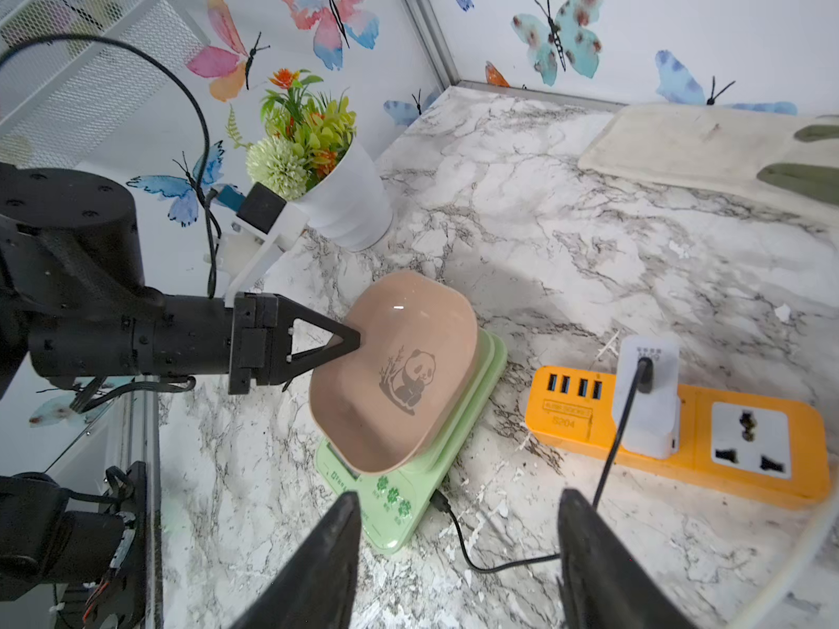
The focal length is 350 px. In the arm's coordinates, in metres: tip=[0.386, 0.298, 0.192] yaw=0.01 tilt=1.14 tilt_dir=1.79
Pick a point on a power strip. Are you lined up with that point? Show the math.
Power strip: at (558, 420)
Spot straight below the gripper: (565, 558)
Gap right in the picture ≈ 0.018 m
Gap up in the picture ≈ 0.065 m
Picture right, in the arm's axes = (cos(yaw), sin(yaw)) = (cos(0.01), sin(0.01)) = (1.000, 0.010)
Picture up, in the arm's axes = (-sin(yaw), cos(yaw)) = (-0.010, 1.000)
Move = gap right * picture right + gap up * picture up = 0.018 * (1.000, 0.010) + 0.065 * (-0.010, 1.000) = (0.017, 0.065) m
New position = tip + move = (0.386, 0.298) + (0.017, 0.065) = (0.403, 0.363) m
Length of the move = sqrt(0.017^2 + 0.065^2) = 0.067 m
Lined up (within 0.02 m)? 0.067 >= 0.02, so no
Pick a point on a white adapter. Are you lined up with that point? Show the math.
White adapter: at (645, 403)
Spot straight below the gripper: (565, 558)
Gap right in the picture ≈ 0.065 m
Gap up in the picture ≈ 0.057 m
Picture right, in the arm's axes = (cos(yaw), sin(yaw)) = (cos(0.01), sin(0.01)) = (1.000, 0.010)
Picture up, in the arm's axes = (-sin(yaw), cos(yaw)) = (-0.010, 1.000)
Move = gap right * picture right + gap up * picture up = 0.065 * (1.000, 0.010) + 0.057 * (-0.010, 1.000) = (0.064, 0.058) m
New position = tip + move = (0.386, 0.298) + (0.064, 0.058) = (0.450, 0.356) m
Length of the move = sqrt(0.064^2 + 0.058^2) = 0.086 m
Lined up (within 0.02 m)? 0.086 >= 0.02, so no
